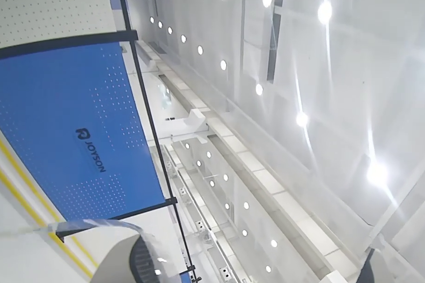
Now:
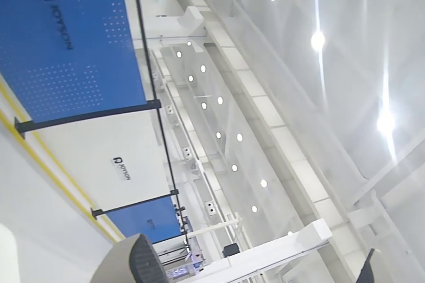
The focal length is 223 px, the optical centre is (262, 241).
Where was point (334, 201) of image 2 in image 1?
[344, 251]
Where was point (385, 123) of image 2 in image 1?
[376, 173]
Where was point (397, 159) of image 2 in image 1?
[397, 202]
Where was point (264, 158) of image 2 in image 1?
[270, 221]
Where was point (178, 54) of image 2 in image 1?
[186, 145]
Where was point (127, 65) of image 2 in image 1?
[148, 176]
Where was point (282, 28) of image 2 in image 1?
[270, 114]
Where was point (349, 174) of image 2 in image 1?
[354, 223]
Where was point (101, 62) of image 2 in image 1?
[128, 177]
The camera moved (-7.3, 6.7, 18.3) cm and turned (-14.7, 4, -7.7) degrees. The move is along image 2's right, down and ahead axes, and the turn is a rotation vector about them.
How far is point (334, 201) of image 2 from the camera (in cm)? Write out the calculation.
Match in image 1: (344, 251)
Lens distortion: small
Without the rotation = (344, 251) rotated by (14.7, -4, 7.7) degrees = (330, 204)
Parallax in x = 330 - 334 = -4 px, too small to triangulate
Depth by eye ≈ 810.3 cm
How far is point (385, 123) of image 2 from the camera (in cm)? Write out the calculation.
Match in image 1: (376, 173)
Lens distortion: small
Without the rotation = (376, 173) rotated by (14.7, -4, 7.7) degrees = (381, 125)
Parallax in x = 381 - 385 = -4 px, too small to triangulate
Depth by eye ≈ 624.8 cm
